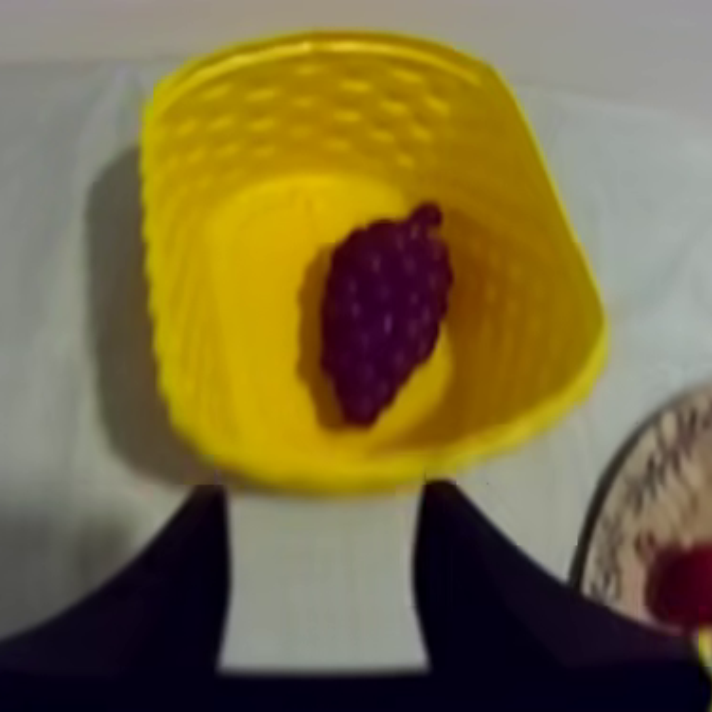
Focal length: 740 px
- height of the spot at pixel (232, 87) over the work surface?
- 8.9 cm.
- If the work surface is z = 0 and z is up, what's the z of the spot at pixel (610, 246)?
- 0.0 cm.
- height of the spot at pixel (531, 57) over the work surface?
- 2.8 cm.
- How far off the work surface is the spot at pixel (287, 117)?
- 5.4 cm.
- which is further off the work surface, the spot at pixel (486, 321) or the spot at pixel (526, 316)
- The spot at pixel (526, 316).
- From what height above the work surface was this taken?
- 37.2 cm.
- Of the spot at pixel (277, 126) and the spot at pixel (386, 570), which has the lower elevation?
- The spot at pixel (386, 570).
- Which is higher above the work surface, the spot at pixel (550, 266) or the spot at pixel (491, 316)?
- The spot at pixel (550, 266).
